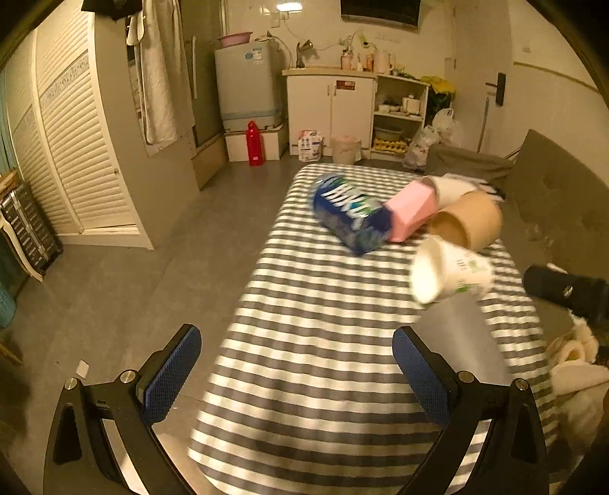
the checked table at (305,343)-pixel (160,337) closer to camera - The checked table at (305,343)
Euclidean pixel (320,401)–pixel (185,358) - 12.6 centimetres
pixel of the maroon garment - Not in the image
